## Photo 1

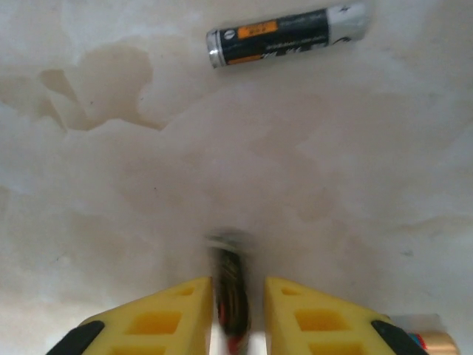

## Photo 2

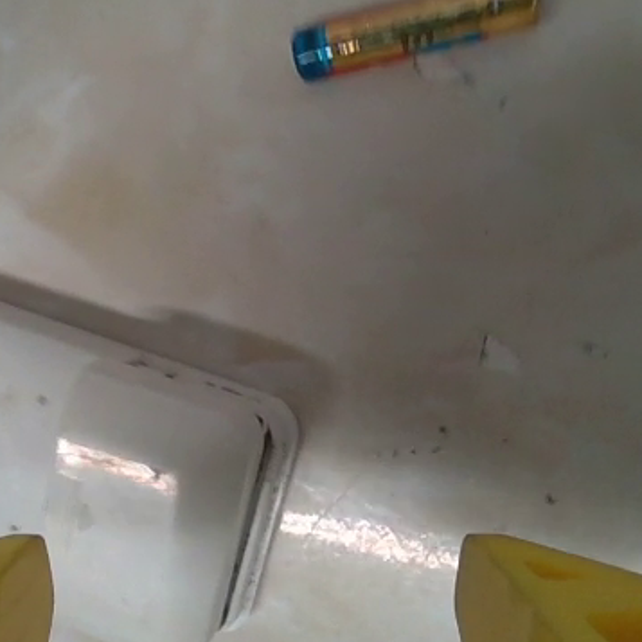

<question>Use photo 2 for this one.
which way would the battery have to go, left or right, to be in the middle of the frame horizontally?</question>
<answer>Left</answer>
